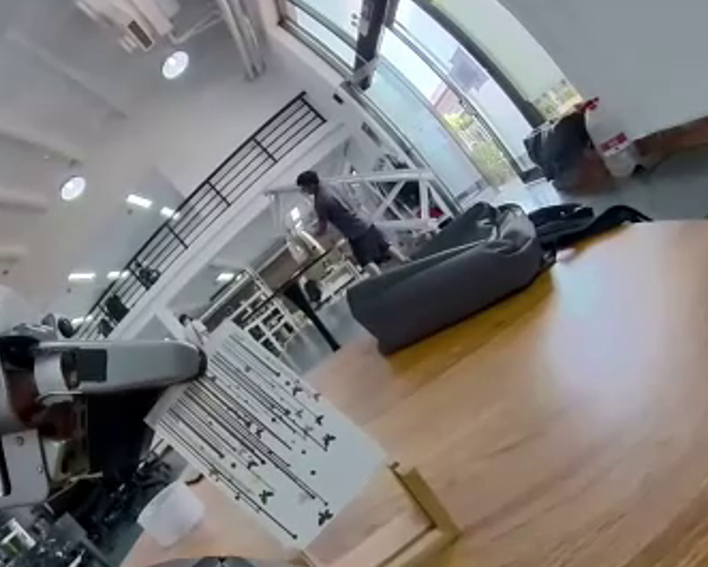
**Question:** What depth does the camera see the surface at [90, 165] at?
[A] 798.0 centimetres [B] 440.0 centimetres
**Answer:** B

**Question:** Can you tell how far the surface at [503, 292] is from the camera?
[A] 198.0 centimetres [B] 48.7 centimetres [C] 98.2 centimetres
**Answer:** B

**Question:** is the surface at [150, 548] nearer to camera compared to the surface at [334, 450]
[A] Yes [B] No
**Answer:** B

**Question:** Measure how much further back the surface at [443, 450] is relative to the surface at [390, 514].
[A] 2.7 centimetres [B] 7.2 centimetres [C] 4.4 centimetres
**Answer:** C

